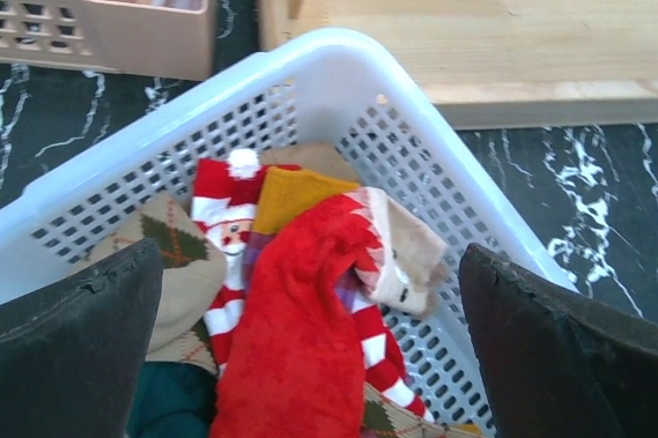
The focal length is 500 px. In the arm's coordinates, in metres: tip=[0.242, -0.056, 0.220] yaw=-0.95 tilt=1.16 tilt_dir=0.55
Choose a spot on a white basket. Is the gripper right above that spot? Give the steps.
White basket: at (324, 90)
Spot straight below the gripper: (272, 290)
Offset right in the picture ≈ 0.029 m
Offset up in the picture ≈ 0.122 m
Picture right, in the arm's axes = (cos(yaw), sin(yaw)) = (cos(-0.95), sin(-0.95)) = (0.582, -0.813)
Picture up, in the arm's axes = (-sin(yaw), cos(yaw)) = (0.813, 0.582)
Move = offset right × picture right + offset up × picture up = 0.029 × (0.582, -0.813) + 0.122 × (0.813, 0.582) = (0.116, 0.047) m
Target = tip + move = (0.242, -0.056) + (0.116, 0.047) = (0.358, -0.009) m
Distance to move = √(0.116² + 0.047²) = 0.125 m
Lined up (within 0.02 m)? 0.125 ≥ 0.02, so no
